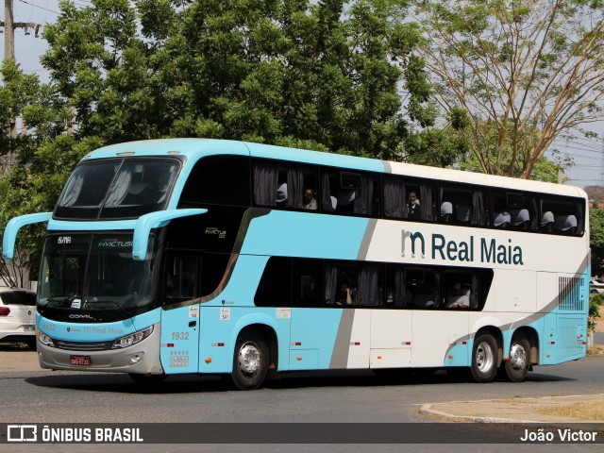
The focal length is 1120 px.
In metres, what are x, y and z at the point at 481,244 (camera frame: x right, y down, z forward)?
(3.66, 0.38, 22.73)

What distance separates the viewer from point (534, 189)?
23938mm

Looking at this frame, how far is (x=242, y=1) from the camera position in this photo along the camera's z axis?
2803 cm

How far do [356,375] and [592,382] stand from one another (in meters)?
5.27

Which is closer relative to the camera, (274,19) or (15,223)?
(15,223)

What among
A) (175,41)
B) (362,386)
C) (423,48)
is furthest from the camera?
(423,48)

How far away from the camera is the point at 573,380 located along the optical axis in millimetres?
24547

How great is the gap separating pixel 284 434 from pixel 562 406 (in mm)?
4833

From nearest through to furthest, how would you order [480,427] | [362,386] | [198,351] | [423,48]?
[480,427]
[198,351]
[362,386]
[423,48]

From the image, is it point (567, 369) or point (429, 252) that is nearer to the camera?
point (429, 252)

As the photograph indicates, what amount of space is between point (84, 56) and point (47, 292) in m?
13.1

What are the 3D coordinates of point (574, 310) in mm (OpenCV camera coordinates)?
(6153, 1909, 25203)

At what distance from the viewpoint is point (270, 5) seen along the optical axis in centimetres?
3003

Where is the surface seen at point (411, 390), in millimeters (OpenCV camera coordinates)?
(2046, 3046, 20750)

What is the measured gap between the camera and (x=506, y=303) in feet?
77.0

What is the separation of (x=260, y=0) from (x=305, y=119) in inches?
128

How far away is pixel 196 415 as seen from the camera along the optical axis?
14102 millimetres

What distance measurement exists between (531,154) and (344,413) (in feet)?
77.4

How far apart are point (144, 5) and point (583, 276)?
45.2 feet

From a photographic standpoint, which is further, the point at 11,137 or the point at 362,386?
the point at 11,137

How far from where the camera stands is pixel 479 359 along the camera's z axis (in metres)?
23.2

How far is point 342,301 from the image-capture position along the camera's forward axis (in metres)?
20.2

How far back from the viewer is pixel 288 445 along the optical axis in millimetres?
11461
